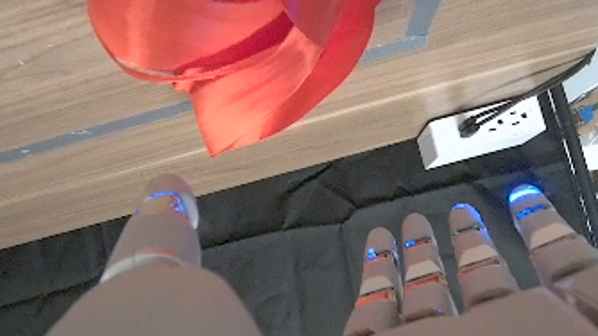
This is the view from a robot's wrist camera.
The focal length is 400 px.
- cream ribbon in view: Nope.
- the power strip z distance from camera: 20 in.
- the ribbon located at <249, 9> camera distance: 7 in.
